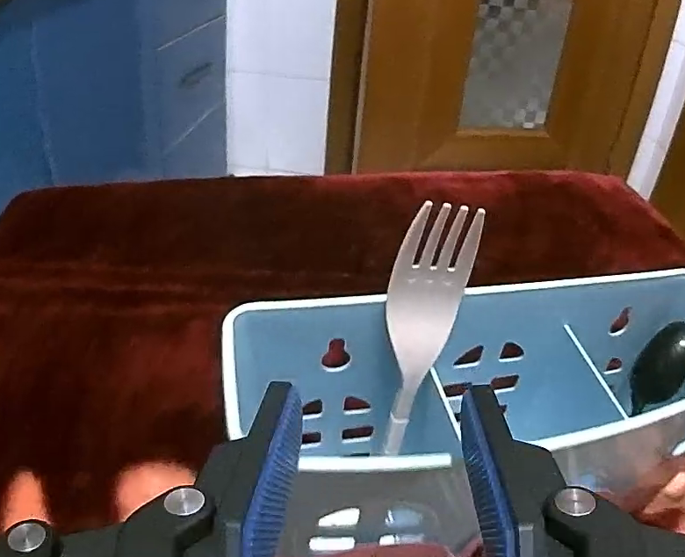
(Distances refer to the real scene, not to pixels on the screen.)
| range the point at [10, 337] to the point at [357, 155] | 98.0 cm |
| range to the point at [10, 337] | 28.5 cm |
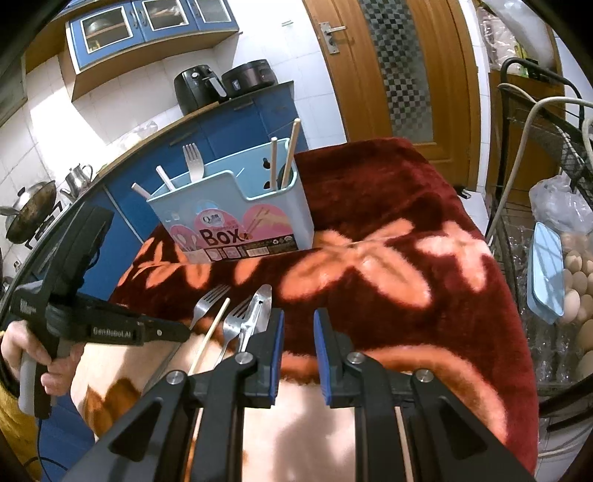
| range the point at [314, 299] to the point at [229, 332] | 8.3 cm |
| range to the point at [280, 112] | 116.5 cm |
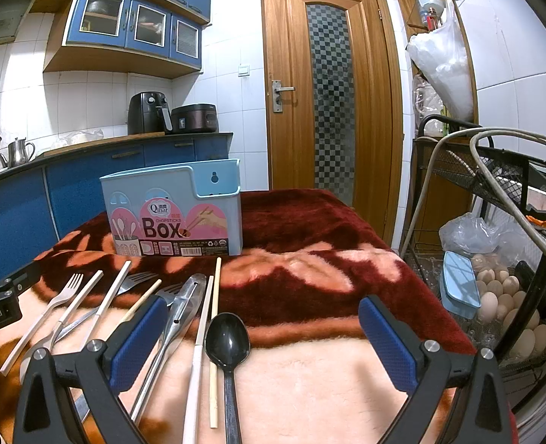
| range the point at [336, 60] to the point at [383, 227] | 106.9 cm |
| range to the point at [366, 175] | 128.7 cm |
